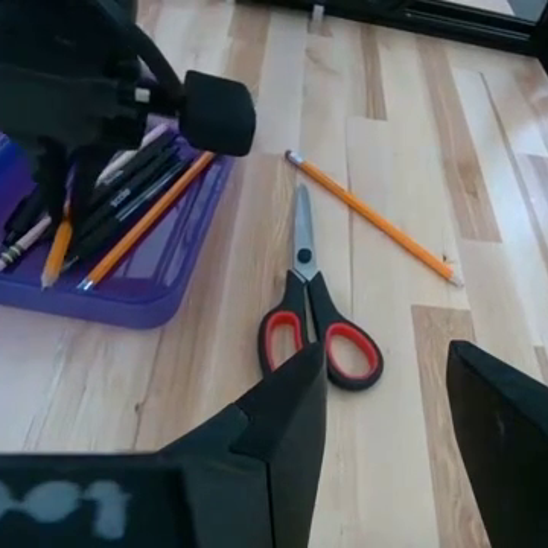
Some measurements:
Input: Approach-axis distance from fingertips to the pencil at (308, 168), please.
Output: 0.329 metres.
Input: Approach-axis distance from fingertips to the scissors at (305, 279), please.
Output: 0.225 metres.
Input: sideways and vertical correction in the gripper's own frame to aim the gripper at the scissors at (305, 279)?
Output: Left by 0.040 metres and down by 0.062 metres.
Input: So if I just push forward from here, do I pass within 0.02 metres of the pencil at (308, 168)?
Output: No.
